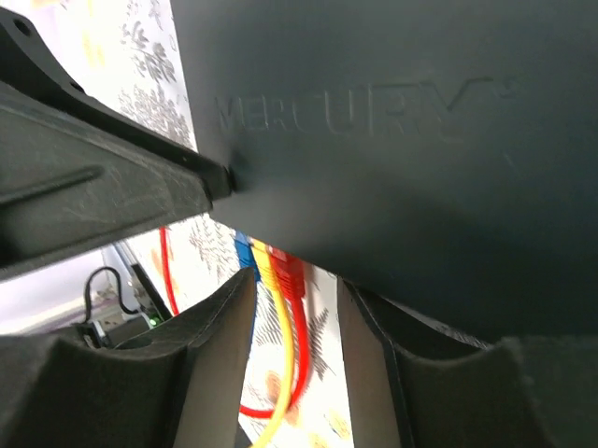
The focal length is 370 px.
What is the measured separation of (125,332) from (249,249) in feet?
1.02

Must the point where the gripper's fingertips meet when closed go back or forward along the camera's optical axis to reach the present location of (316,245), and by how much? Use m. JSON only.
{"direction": "back", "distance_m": 0.029}

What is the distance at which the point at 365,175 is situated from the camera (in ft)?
0.31

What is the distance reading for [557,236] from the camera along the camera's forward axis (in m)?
0.07

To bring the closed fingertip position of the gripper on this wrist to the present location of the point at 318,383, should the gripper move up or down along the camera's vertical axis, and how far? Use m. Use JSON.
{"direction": "down", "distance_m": 0.064}

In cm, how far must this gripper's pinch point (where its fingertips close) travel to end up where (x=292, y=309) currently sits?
2.9

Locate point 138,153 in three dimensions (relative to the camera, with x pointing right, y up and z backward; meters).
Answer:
(-0.052, 0.024, -0.119)

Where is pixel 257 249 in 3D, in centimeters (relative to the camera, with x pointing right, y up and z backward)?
(-1.9, -1.0, -17.0)

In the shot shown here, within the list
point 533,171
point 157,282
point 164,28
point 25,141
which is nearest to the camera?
point 533,171

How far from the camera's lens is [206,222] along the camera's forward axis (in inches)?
9.77

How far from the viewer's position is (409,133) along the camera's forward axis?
0.08 meters

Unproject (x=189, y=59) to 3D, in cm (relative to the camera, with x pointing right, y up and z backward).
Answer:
(-4.4, 6.8, -14.6)

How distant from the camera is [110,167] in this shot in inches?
4.67

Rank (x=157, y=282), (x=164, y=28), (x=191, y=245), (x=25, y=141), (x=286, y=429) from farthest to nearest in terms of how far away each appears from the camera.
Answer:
(x=157, y=282) > (x=191, y=245) > (x=286, y=429) > (x=164, y=28) > (x=25, y=141)

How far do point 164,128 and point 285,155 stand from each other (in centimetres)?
17.0

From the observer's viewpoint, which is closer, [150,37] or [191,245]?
[150,37]

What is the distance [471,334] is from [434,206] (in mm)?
32

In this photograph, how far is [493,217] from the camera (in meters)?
0.07

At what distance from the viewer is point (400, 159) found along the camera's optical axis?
0.279 ft

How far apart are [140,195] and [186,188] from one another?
1.5 cm

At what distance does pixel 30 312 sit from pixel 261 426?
22.87 inches

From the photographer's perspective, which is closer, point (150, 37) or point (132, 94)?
point (150, 37)

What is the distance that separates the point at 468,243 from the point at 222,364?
63 mm

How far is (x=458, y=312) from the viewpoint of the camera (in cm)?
8.6

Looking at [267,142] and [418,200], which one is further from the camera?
[267,142]

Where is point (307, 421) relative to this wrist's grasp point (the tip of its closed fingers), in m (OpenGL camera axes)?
(0.007, -0.098, -0.073)

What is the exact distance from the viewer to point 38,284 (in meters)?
0.64
